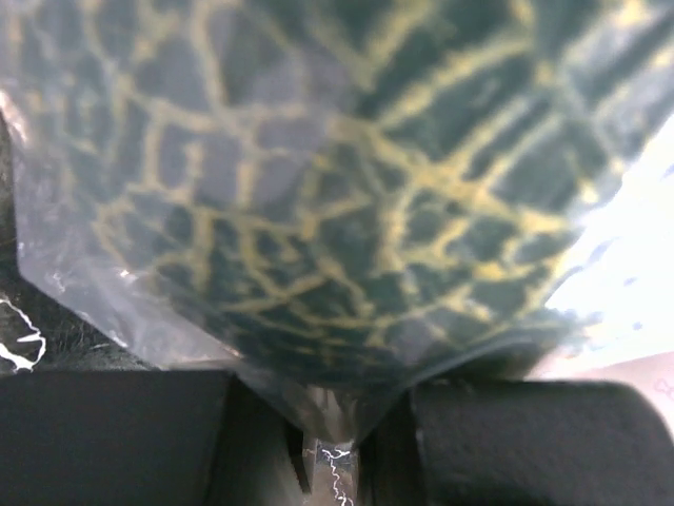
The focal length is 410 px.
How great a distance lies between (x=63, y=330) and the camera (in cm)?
12.3

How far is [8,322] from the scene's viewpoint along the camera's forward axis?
0.11 m

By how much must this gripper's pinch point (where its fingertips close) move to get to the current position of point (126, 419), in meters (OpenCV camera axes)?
(-0.015, -0.007, -0.118)

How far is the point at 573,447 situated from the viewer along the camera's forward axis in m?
0.03

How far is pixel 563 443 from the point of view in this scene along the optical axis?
0.03 m

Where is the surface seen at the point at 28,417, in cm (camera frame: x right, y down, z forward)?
(-2.4, 1.3, 3.2)

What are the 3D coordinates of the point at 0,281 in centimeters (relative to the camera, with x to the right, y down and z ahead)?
(-9.1, 0.7, 10.9)

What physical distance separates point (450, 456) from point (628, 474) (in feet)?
0.04

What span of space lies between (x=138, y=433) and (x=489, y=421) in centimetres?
2.7

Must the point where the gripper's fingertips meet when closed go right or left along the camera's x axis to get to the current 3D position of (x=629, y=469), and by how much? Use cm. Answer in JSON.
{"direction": "right", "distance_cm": 2.3}

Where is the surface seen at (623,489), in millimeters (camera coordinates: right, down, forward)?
(20, 17, 29)

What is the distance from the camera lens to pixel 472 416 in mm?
33

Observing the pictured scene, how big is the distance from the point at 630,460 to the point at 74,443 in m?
0.04

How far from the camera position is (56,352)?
12.4 centimetres

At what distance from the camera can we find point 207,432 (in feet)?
0.12

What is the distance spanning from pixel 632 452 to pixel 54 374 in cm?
4.6

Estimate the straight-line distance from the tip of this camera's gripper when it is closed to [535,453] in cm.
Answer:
12.0

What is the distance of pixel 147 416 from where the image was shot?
0.03 metres

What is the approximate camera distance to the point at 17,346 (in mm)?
118
